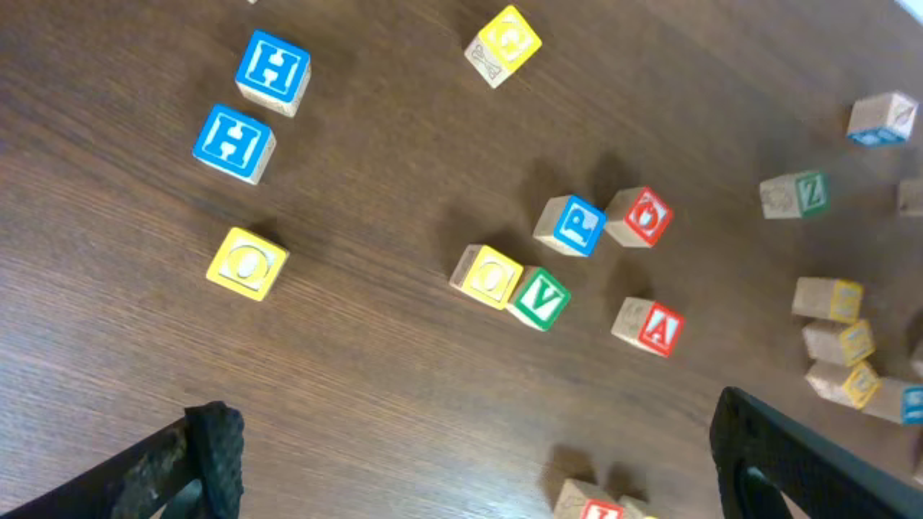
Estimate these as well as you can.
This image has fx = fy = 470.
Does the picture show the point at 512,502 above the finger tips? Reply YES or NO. NO
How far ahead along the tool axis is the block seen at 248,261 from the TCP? 5.9 in
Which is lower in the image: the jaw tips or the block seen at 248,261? the jaw tips
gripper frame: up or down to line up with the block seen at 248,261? down
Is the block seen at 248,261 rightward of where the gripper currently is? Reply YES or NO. NO
